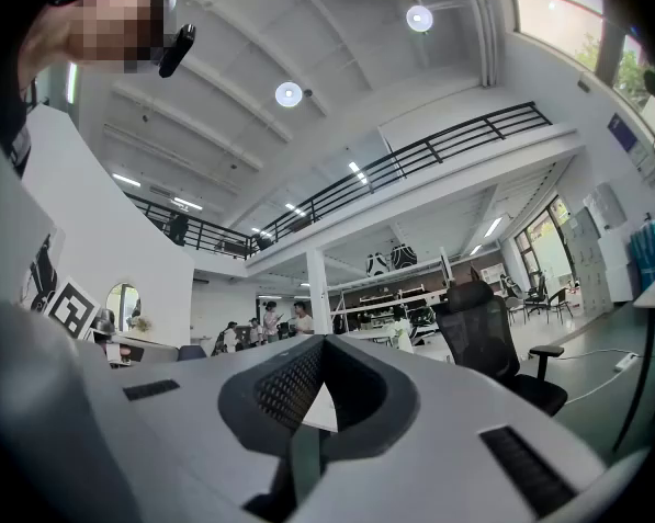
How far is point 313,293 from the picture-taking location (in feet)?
9.582

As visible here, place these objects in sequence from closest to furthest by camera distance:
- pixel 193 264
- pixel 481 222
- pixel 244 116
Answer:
pixel 193 264, pixel 481 222, pixel 244 116

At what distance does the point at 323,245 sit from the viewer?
299.5 centimetres

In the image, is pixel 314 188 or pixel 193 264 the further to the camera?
pixel 314 188

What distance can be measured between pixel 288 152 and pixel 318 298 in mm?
4610

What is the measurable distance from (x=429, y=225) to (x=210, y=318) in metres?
6.247

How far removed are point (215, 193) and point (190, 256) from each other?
4.103m

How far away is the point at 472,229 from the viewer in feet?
11.273

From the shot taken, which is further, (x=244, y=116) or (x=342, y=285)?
(x=244, y=116)

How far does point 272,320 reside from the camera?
3235 mm

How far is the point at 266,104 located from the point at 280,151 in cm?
162.3

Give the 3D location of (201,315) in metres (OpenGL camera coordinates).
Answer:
(-3.664, -1.602, -4.056)

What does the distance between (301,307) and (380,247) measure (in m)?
2.383

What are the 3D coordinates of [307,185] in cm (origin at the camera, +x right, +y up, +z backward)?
(-79.2, 302.4, -621.5)

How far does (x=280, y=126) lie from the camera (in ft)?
13.397

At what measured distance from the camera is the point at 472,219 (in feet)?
9.863

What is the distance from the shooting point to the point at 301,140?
4.334 metres

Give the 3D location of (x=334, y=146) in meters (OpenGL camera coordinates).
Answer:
(0.165, 2.865, -3.597)

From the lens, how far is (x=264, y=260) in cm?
397.7

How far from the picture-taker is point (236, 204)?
242.02 inches

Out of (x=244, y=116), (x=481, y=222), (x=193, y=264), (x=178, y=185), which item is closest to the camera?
(x=193, y=264)

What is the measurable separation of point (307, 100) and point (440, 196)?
14.521ft

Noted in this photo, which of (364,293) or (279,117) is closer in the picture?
(279,117)
